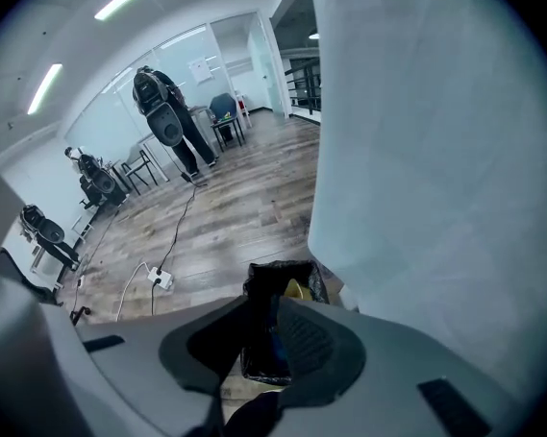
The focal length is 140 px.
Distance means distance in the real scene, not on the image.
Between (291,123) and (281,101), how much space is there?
84.1 centimetres

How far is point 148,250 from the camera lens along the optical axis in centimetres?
93.7

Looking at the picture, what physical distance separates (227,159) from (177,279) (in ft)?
5.024

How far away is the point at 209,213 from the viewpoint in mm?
1058

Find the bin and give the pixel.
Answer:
(270, 276)

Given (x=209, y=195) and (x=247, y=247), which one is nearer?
(x=247, y=247)

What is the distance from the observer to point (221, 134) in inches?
90.13

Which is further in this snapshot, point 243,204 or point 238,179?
point 238,179

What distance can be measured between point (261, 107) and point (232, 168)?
4.743m

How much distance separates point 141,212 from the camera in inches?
57.09

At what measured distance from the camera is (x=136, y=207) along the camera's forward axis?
1614 millimetres

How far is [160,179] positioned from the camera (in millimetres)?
2137

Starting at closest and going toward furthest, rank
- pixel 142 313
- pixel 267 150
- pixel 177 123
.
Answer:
pixel 142 313 < pixel 177 123 < pixel 267 150

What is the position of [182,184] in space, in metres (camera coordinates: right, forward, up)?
(-1.147, 1.617, 0.438)

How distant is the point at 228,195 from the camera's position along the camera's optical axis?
45.78 inches

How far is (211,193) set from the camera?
125.7 centimetres

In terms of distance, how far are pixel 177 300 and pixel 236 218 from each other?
611 mm

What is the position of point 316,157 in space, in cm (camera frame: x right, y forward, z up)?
(40.3, 127.8, 56.1)
